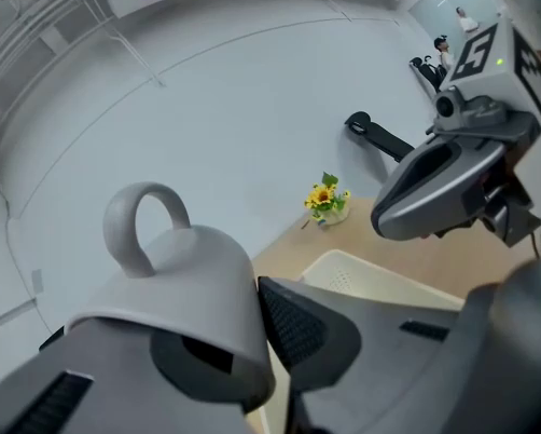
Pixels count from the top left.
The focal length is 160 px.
Measured from the camera, pixel (x=383, y=167) is 1327 millimetres away.
The depth of pixel (x=223, y=170) is 902 millimetres.
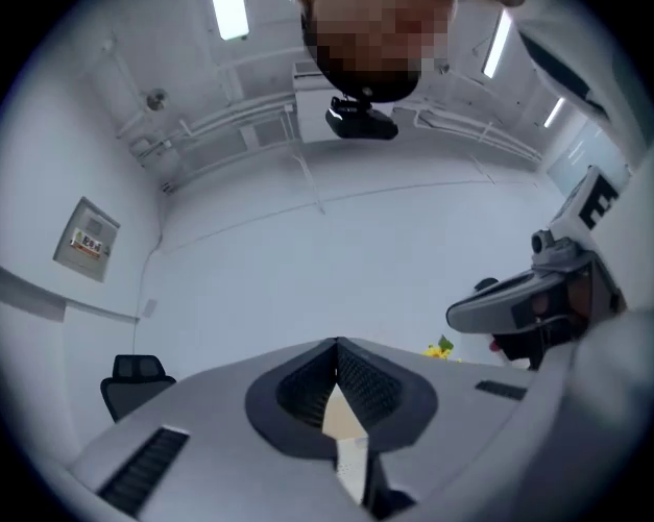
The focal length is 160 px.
Measured from the camera, pixel (x=275, y=150) is 1612 millimetres away.
The depth of pixel (x=396, y=278) is 1035 millimetres.
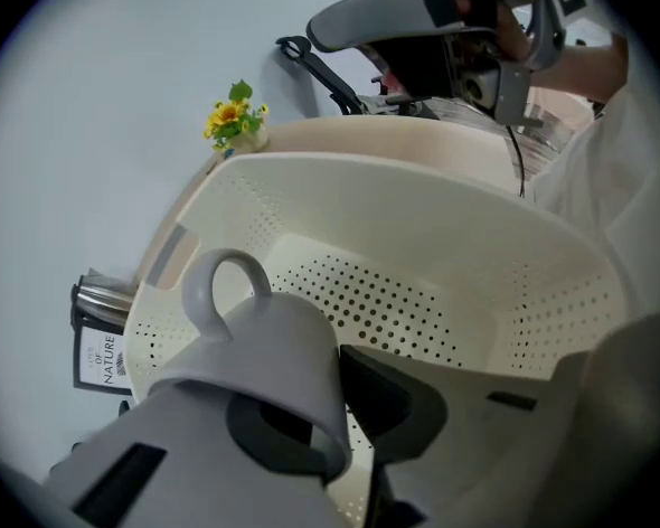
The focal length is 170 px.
Measured from the camera, pixel (x=290, y=134) is 454 millimetres away.
The depth of pixel (x=426, y=160) is 290 millimetres.
